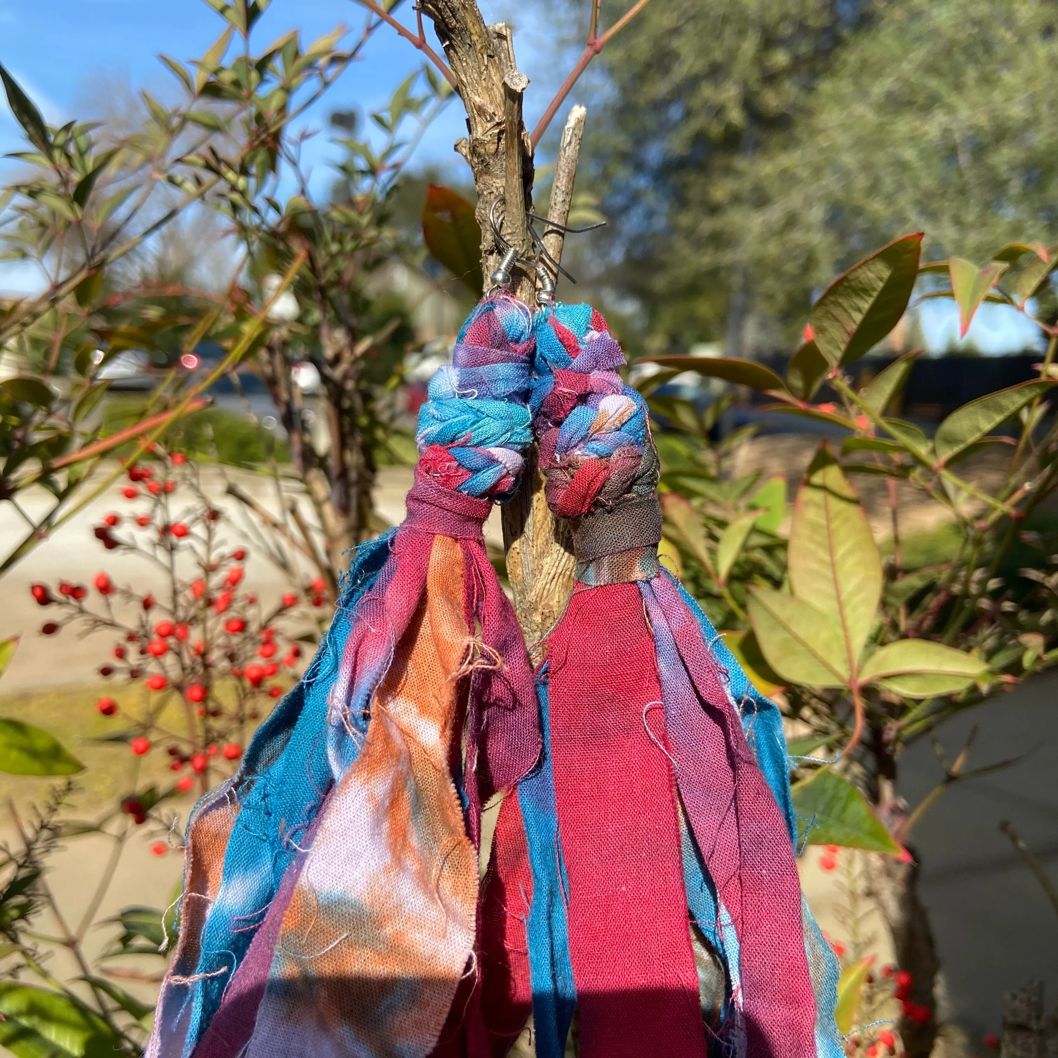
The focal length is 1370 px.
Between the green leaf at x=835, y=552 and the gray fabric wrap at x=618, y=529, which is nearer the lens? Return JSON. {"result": "gray fabric wrap"}
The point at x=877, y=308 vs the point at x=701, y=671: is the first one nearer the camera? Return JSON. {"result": false}
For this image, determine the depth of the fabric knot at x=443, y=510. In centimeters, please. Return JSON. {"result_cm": 23.8}
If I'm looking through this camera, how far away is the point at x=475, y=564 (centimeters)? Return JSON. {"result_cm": 24.1}
